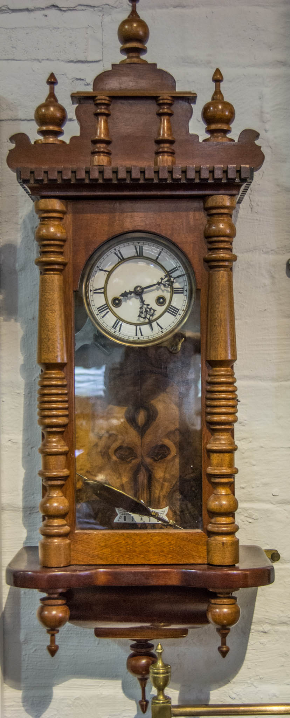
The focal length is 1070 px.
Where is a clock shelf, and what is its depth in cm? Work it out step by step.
Pixel: (142, 593)
Opposite edges: (11, 584), (271, 582)
Apparent size = √((271 - 11)² + (584 - 582)²) = 260 px
True size ≈ 37.5 cm
Depth = focal length × true size / apparent size = 1070 × 37.5 / 260 = 154.3 cm
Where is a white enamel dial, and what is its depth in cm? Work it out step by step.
Pixel: (138, 288)
Opposite edges: (136, 345), (140, 232)
Apparent size = √((140 - 136)² + (345 - 232)²) = 113 px
True size ≈ 16.4 cm
Depth = focal length × true size / apparent size = 1070 × 16.4 / 113 = 155.3 cm
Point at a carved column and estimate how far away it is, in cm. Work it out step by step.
Pixel: (52, 383)
Opposite edges: (49, 199), (55, 563)
Apparent size = √((55 - 49)² + (563 - 199)²) = 364 px
True size ≈ 51.9 cm
Depth = focal length × true size / apparent size = 1070 × 51.9 / 364 = 152.6 cm
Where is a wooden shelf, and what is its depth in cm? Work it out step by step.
Pixel: (141, 574)
Opposite edges: (6, 574), (273, 571)
Apparent size = √((273 - 6)² + (574 - 571)²) = 267 px
True size ≈ 37.6 cm
Depth = focal length × true size / apparent size = 1070 × 37.6 / 267 = 150.7 cm
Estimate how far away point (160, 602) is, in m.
1.548
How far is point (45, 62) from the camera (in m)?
1.788
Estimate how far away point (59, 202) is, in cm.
152.7
